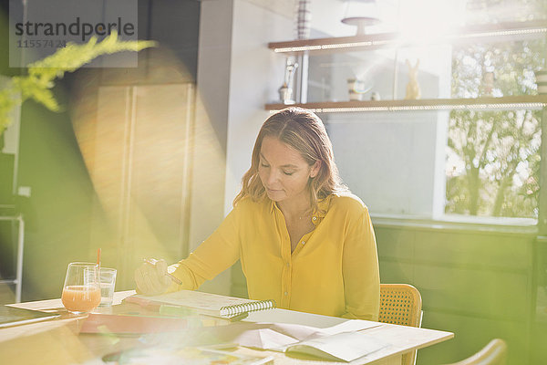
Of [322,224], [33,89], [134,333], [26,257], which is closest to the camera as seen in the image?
[33,89]

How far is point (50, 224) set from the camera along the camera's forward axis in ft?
14.7

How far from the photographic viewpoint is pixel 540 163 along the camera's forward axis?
3705mm

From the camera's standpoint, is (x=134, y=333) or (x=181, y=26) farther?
(x=181, y=26)

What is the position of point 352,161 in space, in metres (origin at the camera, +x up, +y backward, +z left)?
(0.14, -4.36, -0.54)

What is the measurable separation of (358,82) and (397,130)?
407 millimetres

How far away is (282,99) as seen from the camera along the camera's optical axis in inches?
177

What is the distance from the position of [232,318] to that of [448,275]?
7.90 feet

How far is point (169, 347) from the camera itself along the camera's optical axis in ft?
3.90

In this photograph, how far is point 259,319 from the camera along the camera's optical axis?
1.47 m

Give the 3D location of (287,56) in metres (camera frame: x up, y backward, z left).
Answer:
(0.91, -4.63, -0.10)

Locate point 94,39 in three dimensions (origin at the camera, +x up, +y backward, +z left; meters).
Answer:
(0.15, -0.66, 0.18)

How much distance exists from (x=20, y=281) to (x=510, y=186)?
10.2 feet

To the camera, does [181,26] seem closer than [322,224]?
No

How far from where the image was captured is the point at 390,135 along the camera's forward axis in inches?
166

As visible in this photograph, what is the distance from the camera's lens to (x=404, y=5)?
4.21 meters

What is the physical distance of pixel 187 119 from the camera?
442 centimetres

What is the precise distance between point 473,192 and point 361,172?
75 cm

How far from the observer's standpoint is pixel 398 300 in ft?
6.63

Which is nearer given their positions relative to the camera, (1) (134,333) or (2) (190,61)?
(1) (134,333)

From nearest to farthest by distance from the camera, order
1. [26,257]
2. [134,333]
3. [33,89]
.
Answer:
1. [33,89]
2. [134,333]
3. [26,257]

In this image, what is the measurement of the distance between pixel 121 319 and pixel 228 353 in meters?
0.33

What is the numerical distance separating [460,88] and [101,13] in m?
2.57
